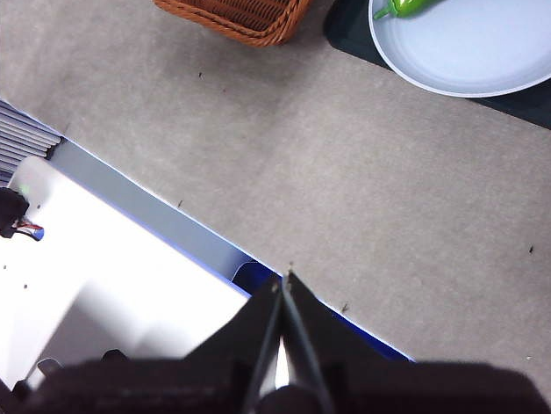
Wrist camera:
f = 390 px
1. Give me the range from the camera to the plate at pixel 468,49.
roughly 36.2 centimeters
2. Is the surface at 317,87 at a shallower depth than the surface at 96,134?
yes
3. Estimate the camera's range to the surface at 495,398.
roughly 5.2 centimeters
